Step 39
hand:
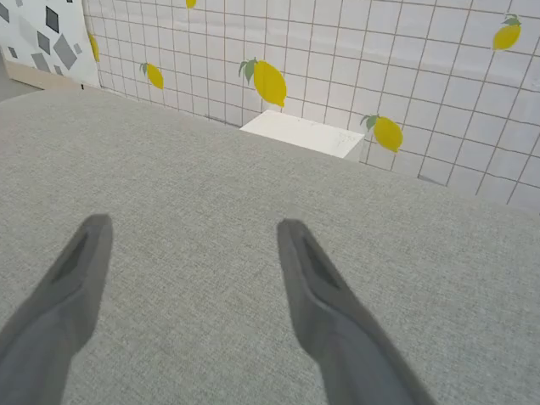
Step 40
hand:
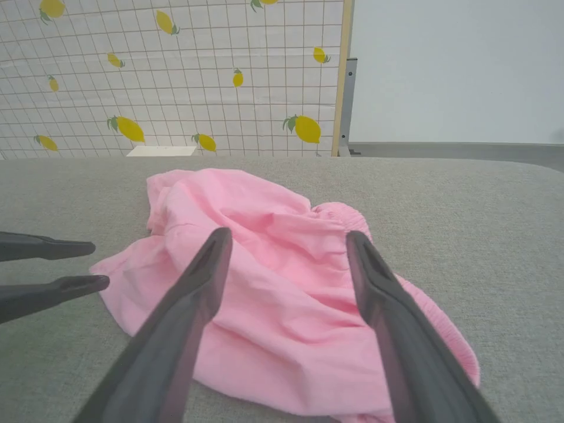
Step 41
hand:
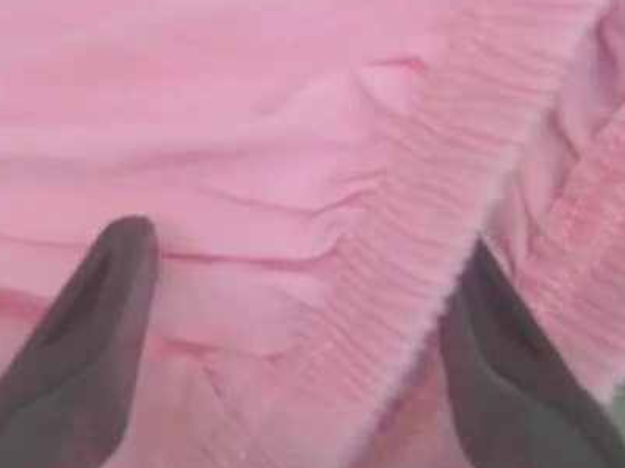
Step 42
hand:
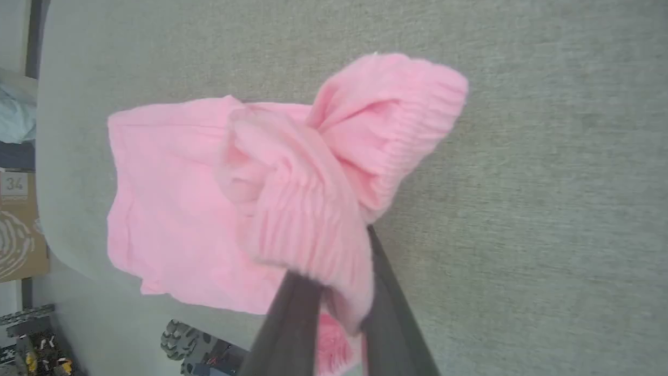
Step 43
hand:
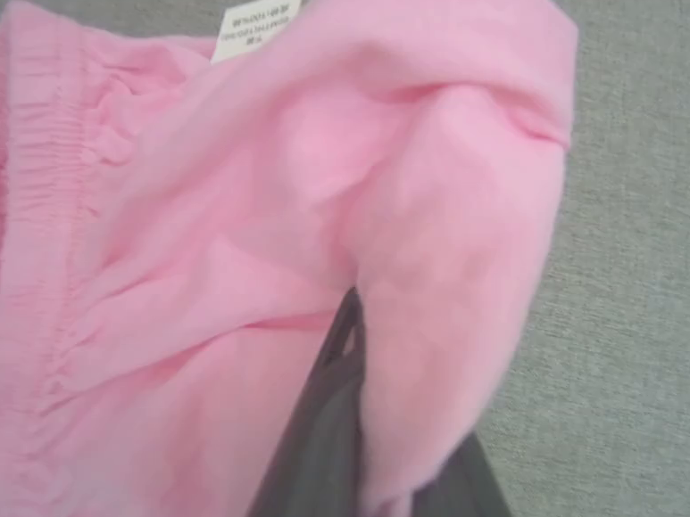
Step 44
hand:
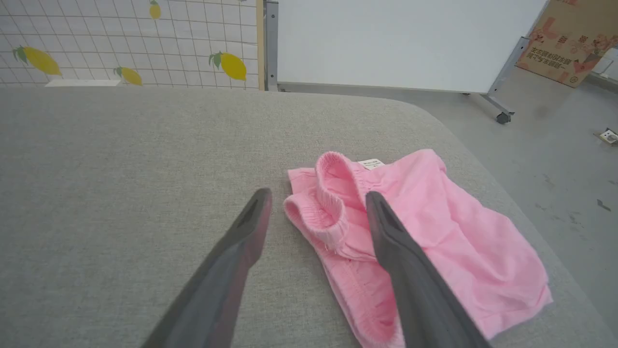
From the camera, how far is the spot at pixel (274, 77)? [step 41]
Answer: 0.120 m
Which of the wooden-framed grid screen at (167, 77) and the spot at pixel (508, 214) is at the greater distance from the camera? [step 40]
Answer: The wooden-framed grid screen at (167, 77)
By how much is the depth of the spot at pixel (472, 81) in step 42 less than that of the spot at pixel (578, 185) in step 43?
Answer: 0.026 m
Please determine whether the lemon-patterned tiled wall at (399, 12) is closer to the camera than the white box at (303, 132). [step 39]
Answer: Yes
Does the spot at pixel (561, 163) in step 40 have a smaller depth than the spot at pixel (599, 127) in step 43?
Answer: No
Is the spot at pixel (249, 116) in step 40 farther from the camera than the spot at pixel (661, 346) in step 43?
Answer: Yes
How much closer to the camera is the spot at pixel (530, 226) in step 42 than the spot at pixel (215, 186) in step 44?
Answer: 0.117 m
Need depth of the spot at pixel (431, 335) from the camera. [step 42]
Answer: 0.150 m
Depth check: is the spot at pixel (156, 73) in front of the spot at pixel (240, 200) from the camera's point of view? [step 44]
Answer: No
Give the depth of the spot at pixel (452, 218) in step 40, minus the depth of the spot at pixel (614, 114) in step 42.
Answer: 0.193 m
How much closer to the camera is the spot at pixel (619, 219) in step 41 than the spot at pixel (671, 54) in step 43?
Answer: 0.054 m
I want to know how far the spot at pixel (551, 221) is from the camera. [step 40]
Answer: 0.295 m
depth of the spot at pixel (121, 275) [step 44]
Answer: 0.167 m
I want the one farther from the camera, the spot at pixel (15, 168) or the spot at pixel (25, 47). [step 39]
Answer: The spot at pixel (25, 47)
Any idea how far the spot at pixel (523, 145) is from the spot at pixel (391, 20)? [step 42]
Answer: 0.094 m
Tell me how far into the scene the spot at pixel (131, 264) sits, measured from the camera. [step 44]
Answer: 0.175 m
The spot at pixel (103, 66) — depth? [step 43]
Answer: 0.163 m
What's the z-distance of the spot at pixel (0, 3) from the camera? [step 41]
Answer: 0.131 m
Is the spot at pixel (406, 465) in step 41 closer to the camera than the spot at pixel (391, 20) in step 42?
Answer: Yes
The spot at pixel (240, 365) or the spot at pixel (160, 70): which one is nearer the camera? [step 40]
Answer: The spot at pixel (240, 365)
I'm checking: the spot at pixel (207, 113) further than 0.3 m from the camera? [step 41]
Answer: No
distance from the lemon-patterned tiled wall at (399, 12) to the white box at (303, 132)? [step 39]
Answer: 0.236 m
